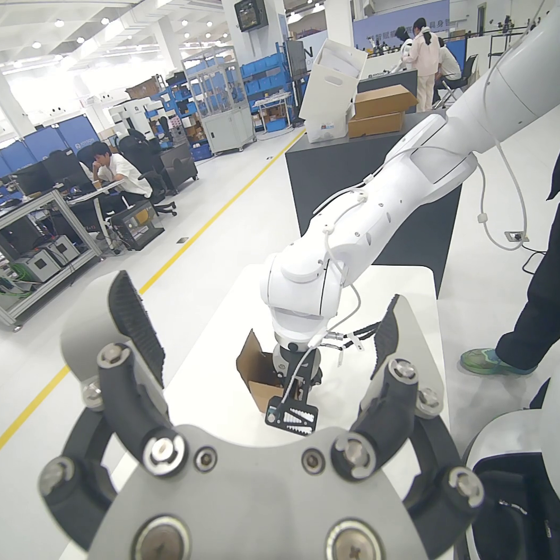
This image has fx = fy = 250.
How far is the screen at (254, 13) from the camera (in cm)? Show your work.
Actual size ≈ 70.9 cm
Opposite edges: (236, 17), (266, 11)
Size in pixels = √((266 − 236)² + (17 − 11)²) = 31 px
Distance = focal length × actual size / size in pixels = 250 × 70.9 / 31 = 571.8 cm
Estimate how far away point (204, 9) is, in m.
6.219
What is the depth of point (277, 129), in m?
6.627
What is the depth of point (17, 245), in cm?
275.4
